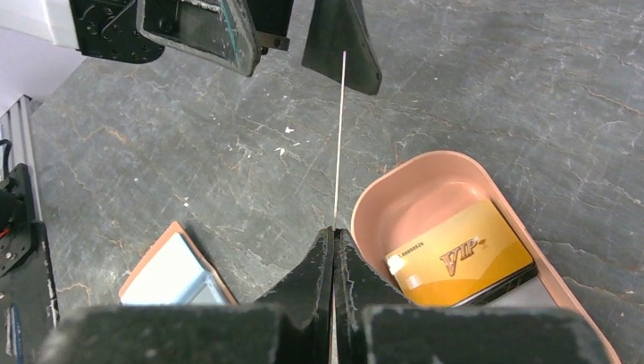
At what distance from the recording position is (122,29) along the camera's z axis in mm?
304

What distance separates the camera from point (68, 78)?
72.3 cm

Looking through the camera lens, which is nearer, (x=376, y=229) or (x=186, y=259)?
(x=376, y=229)

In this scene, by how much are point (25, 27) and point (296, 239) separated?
0.266m

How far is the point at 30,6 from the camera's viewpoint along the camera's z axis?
28.9cm

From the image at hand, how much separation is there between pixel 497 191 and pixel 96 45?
320 millimetres

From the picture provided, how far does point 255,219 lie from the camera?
379 millimetres

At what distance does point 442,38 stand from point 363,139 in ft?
0.399

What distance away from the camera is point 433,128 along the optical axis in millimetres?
328

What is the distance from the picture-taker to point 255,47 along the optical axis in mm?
171

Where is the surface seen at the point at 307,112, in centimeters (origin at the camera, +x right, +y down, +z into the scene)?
(-1.4, -7.2, 40.5)

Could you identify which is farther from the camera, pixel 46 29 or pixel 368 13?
pixel 368 13

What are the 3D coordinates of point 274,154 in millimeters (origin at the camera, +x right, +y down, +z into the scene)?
(-48, -28, 403)

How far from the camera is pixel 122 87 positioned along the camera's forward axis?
61.2 cm

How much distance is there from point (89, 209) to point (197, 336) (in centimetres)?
57.4

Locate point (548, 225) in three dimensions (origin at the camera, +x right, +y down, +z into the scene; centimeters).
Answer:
(15.6, 3.0, 25.6)

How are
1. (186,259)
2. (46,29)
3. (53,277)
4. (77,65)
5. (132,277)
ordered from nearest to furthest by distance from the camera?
(46,29)
(186,259)
(132,277)
(53,277)
(77,65)

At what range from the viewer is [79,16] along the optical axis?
296 mm

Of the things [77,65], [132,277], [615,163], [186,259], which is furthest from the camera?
[77,65]

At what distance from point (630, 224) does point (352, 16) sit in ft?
0.713

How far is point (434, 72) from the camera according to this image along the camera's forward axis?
35.0 centimetres

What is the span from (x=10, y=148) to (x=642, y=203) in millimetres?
894

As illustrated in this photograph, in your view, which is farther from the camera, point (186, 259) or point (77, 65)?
point (77, 65)
